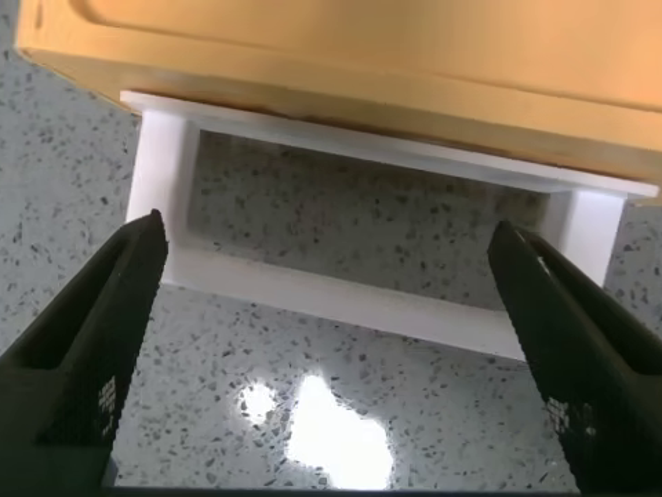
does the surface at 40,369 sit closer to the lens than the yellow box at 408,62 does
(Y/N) Y
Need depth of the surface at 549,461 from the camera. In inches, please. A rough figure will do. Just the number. 7
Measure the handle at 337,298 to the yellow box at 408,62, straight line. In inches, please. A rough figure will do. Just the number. 3
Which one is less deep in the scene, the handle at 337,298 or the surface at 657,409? surface at 657,409
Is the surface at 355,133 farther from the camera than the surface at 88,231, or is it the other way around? surface at 88,231
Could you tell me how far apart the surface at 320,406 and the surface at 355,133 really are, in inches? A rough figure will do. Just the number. 4
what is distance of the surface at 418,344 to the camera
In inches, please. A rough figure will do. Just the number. 7
